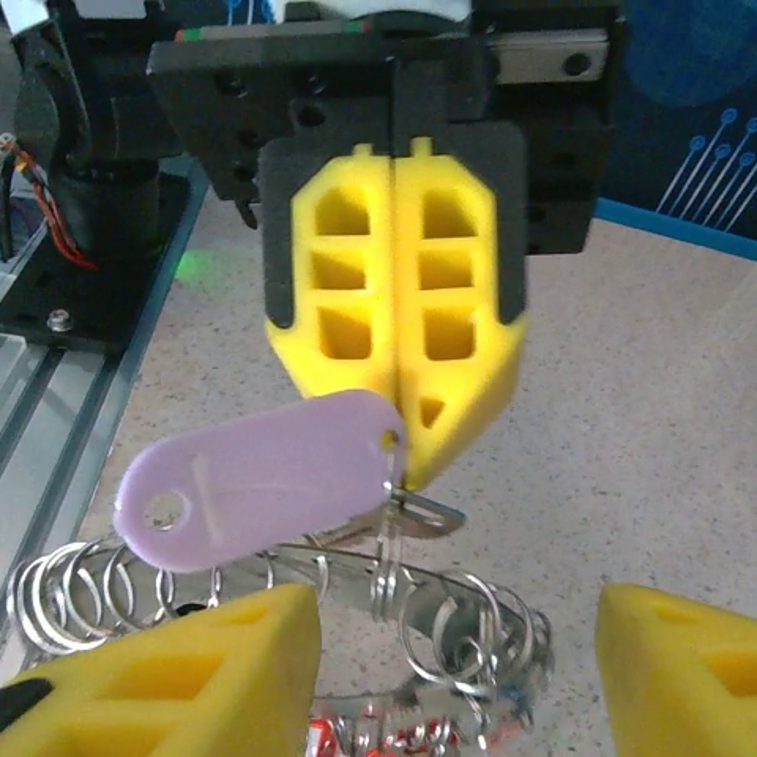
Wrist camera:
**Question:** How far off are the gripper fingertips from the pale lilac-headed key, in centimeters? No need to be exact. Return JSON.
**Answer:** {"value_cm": 4}

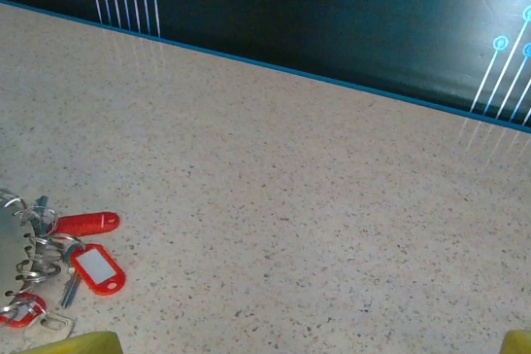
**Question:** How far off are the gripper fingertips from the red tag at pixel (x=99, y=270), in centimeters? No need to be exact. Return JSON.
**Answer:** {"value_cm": 22}

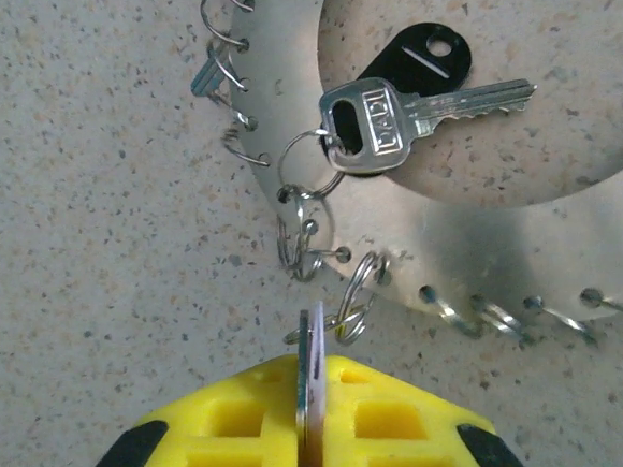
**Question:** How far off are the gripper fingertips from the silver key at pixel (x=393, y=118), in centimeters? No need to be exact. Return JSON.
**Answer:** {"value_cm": 7}

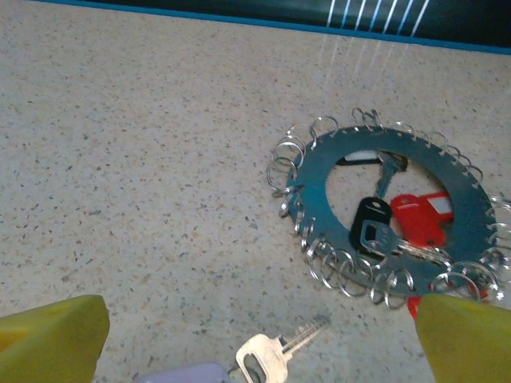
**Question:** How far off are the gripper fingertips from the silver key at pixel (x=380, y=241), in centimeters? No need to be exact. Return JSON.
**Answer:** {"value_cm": 12}

